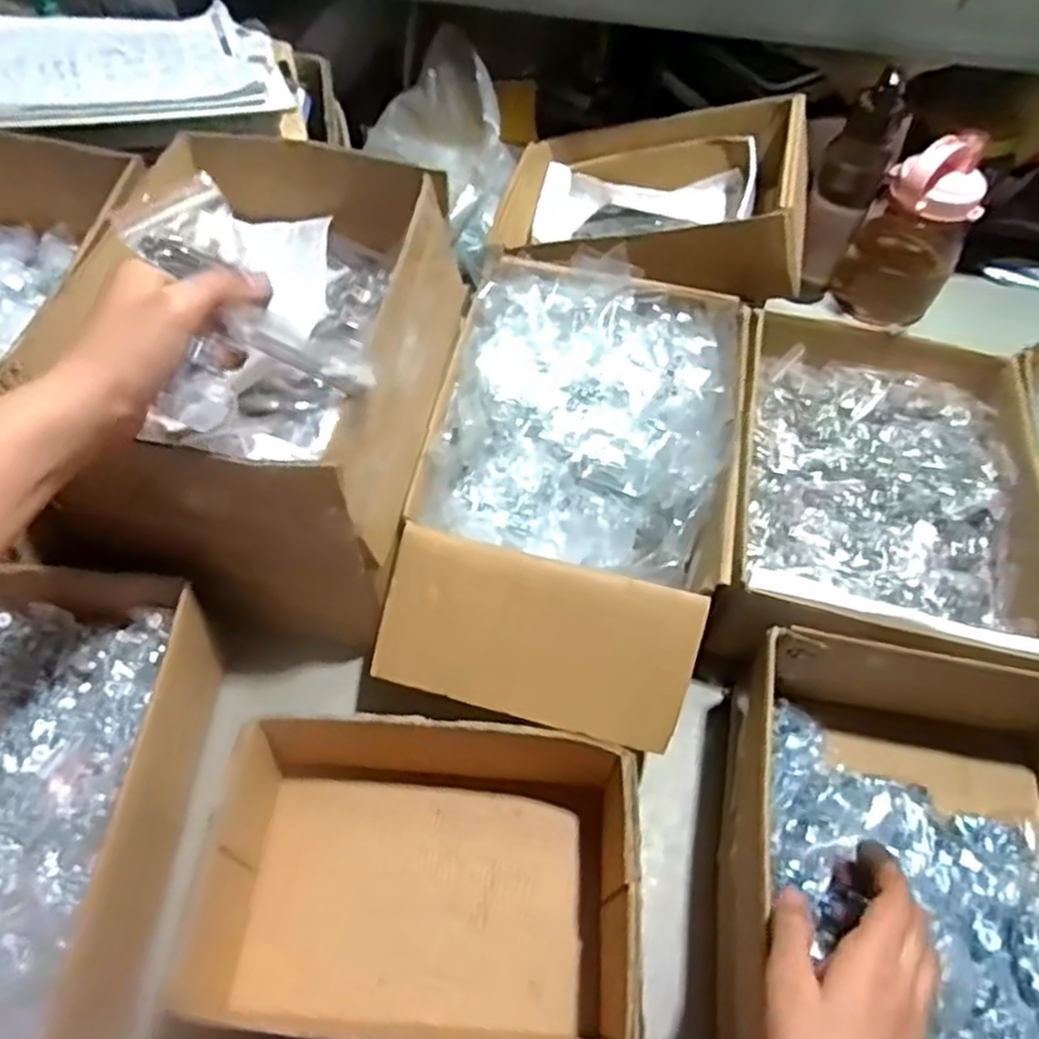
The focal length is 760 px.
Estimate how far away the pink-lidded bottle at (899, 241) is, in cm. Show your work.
Edges: (972, 131), (864, 323)
Real size: about 24.3 cm
Apparent size = sqrt((972 - 864)^2 + (323 - 131)^2) = 220 px
Depth = focal length * real size / apparent size = 760 * 24.3 / 220 = 83.9 cm
